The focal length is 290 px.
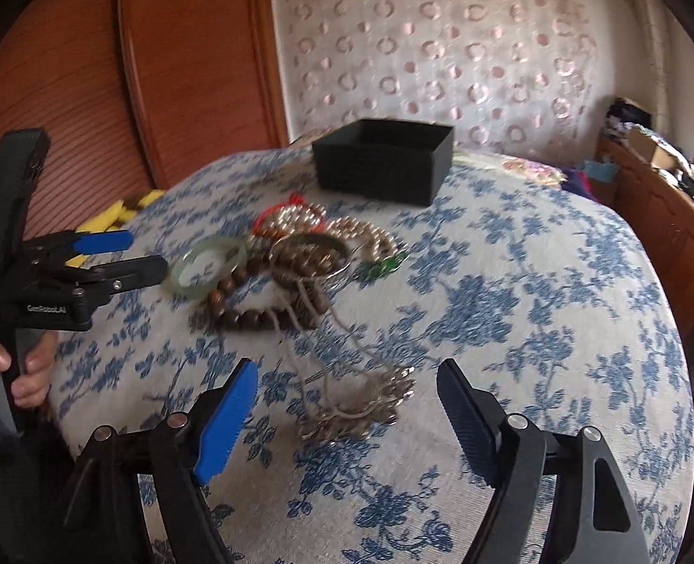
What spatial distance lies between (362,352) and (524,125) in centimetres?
216.5

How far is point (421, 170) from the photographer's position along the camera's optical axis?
0.236m

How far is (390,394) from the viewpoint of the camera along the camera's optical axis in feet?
0.412

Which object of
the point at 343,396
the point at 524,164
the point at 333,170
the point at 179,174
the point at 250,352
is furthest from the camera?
the point at 524,164

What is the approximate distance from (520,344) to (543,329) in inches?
0.92

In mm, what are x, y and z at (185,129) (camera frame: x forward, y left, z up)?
(827, 601, 573)

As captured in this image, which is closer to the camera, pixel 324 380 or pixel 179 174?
pixel 324 380

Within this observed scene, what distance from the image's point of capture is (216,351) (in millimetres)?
161

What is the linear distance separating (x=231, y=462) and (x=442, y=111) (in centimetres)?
220.6

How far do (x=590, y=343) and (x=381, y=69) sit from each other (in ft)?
7.188

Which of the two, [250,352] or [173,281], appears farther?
[173,281]

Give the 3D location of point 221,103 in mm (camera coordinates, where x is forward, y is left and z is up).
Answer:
(942, 526, 756)

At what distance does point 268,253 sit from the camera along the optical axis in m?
0.214

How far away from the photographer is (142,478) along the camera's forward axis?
3.82 inches

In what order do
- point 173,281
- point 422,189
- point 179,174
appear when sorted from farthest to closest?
1. point 179,174
2. point 422,189
3. point 173,281

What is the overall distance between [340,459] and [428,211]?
22.0 centimetres

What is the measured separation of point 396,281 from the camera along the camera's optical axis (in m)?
0.192

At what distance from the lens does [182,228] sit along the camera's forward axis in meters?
0.287

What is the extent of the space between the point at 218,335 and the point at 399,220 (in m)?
0.176

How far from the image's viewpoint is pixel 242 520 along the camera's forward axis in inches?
3.49

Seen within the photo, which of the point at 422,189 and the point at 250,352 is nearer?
the point at 250,352

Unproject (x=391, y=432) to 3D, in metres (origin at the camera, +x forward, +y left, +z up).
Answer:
(0.120, -0.021, -0.070)

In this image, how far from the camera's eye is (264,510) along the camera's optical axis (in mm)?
93
